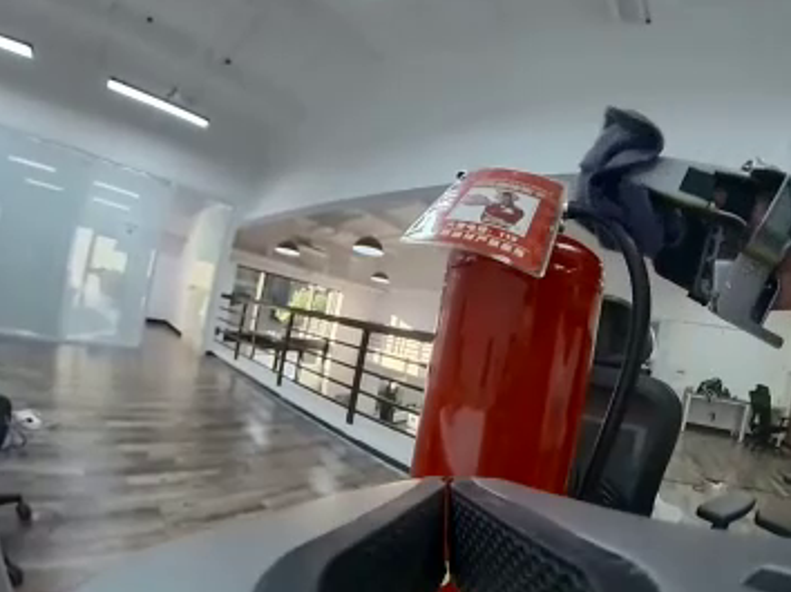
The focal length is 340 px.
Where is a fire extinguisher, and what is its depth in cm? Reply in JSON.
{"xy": [510, 371], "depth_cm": 22.0}
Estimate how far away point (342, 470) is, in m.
2.126
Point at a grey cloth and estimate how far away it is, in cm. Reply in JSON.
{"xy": [629, 146], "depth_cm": 22.2}
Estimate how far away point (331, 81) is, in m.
3.551
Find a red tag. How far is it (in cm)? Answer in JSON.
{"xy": [499, 213], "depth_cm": 23.8}
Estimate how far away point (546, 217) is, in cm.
22.7
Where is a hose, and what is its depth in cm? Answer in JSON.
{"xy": [637, 336], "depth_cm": 22.7}
